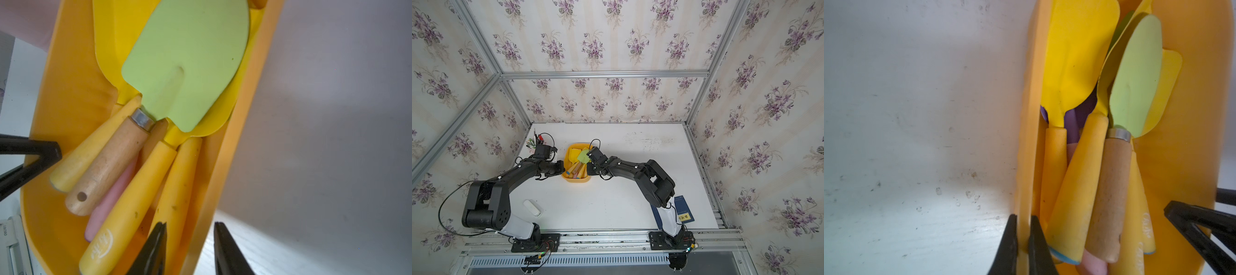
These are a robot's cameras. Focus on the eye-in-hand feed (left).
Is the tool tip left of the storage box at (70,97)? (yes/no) no
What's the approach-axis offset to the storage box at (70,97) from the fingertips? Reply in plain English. The fingertips would come level with the storage box at (70,97) after a forward move of 8.8cm.
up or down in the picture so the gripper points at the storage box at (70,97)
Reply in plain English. In the gripper's camera frame, the direction toward the storage box at (70,97) is up.
